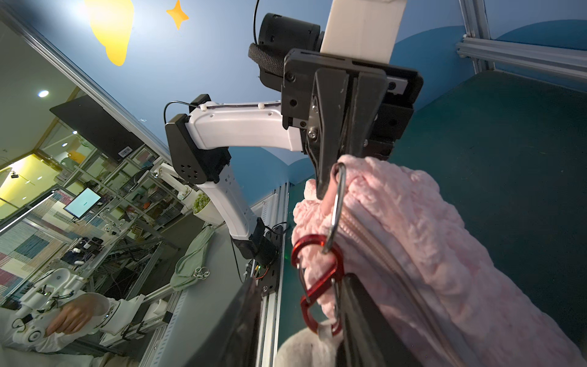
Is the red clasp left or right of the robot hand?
right
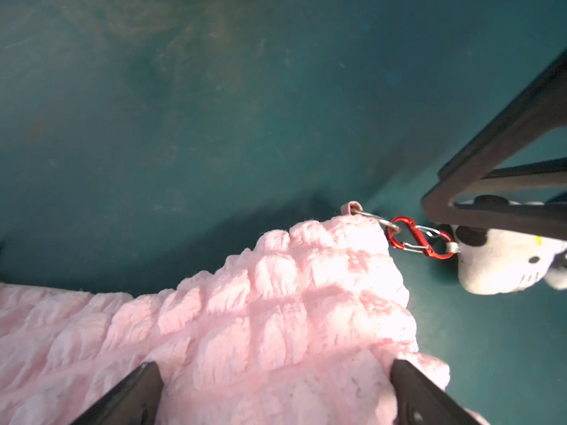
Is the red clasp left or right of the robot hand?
right
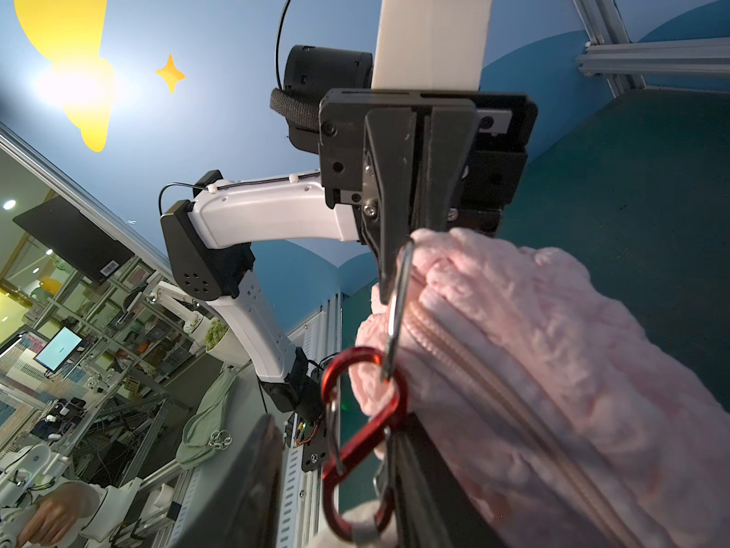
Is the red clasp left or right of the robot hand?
right
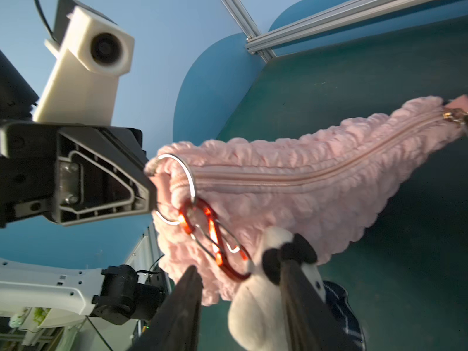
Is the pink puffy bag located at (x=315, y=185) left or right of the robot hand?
right
